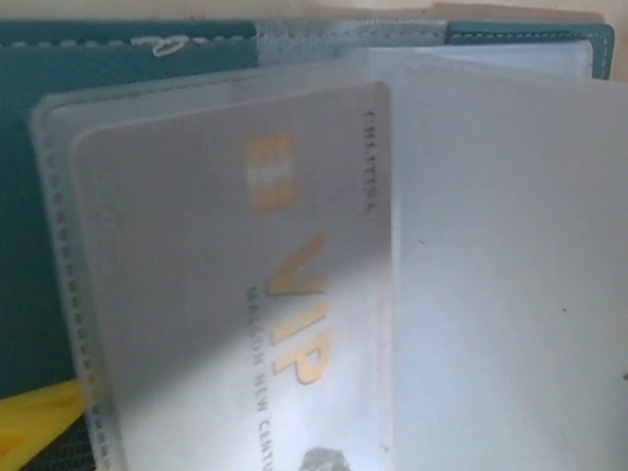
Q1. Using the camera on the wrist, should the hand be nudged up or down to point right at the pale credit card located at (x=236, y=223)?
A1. up

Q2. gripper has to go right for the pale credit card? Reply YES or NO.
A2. NO

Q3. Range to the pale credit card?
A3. approximately 8.6 centimeters

